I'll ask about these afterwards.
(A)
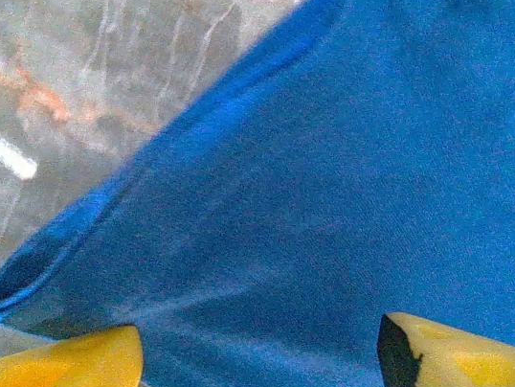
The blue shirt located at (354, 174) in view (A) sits nine centimetres from the camera.
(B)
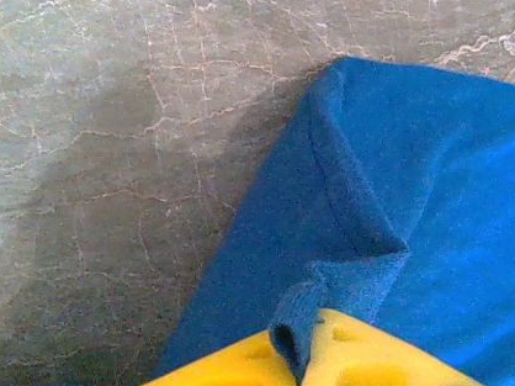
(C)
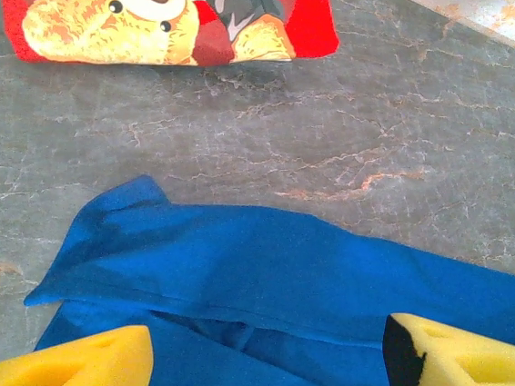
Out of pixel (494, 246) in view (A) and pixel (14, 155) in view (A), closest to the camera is pixel (14, 155) in view (A).
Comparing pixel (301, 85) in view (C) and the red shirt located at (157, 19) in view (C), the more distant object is pixel (301, 85) in view (C).
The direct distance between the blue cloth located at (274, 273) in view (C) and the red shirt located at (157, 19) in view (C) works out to twenty-two centimetres.
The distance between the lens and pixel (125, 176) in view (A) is eight centimetres.
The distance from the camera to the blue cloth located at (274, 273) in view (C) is twenty-nine centimetres.
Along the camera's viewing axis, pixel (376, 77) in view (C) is forty-one centimetres out.
